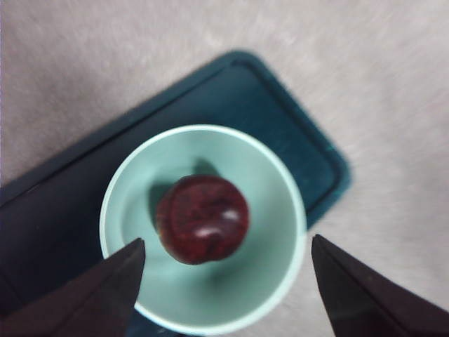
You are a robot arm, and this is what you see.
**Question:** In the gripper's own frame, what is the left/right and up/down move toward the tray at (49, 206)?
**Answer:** Left: 127 mm; down: 33 mm.

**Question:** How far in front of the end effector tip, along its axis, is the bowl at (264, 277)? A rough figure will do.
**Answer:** 61 mm.

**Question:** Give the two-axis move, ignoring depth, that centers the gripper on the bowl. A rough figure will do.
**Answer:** Right: 21 mm; down: 65 mm.

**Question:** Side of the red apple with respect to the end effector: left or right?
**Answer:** Left.

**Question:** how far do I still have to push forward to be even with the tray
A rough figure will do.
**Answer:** 96 mm.

